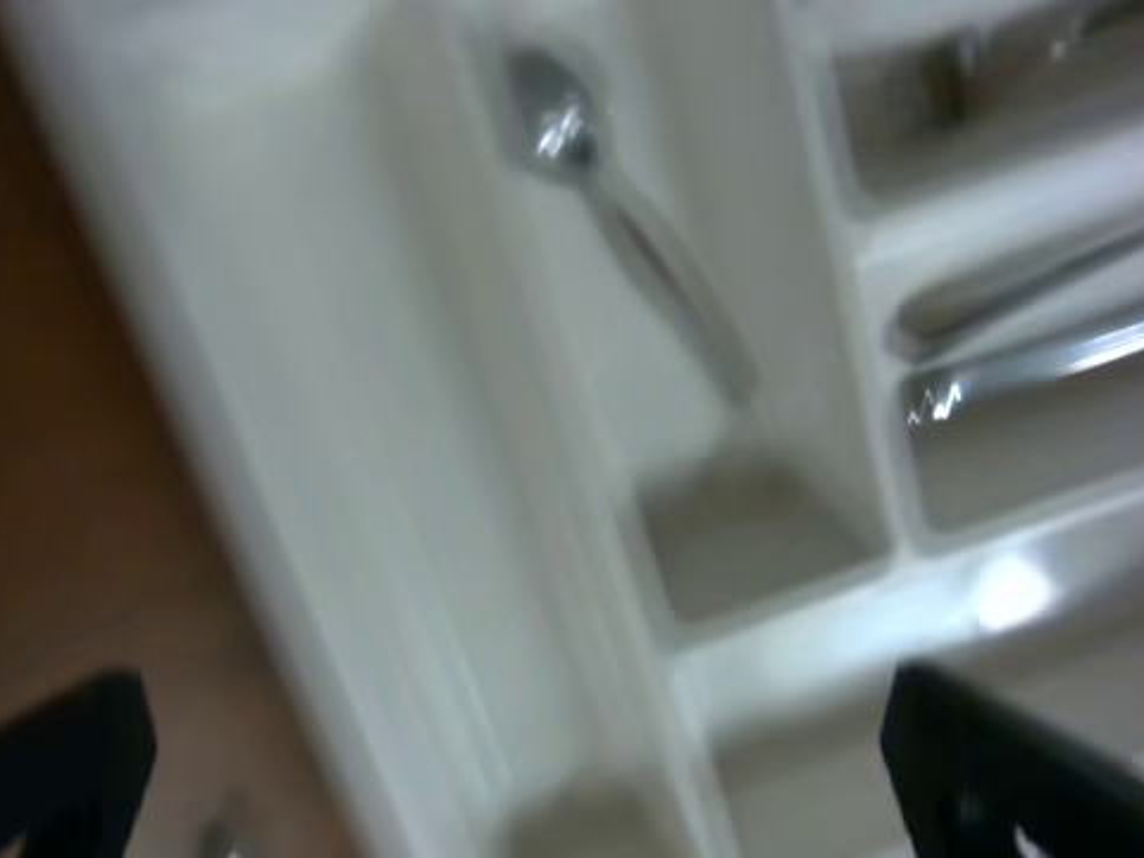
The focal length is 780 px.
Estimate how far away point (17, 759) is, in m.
0.07
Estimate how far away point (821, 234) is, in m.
0.21
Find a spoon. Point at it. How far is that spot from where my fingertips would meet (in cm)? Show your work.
Where the fingertips would meet: pixel (517, 704), depth ≈ 9.5 cm
Spoon: pixel (561, 122), depth ≈ 22.7 cm
Forward = object depth - fingertip depth = 22.7 - 9.5 = 13.2 cm
Right of the fingertips ≈ 1.1 cm
Down from the fingertips ≈ -12.4 cm
Distance = sqrt(forward^2 + right^2 + down^2) = sqrt(13.2^2 + 1.1^2 + (-12.4)^2) = 18.1 cm
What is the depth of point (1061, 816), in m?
0.07
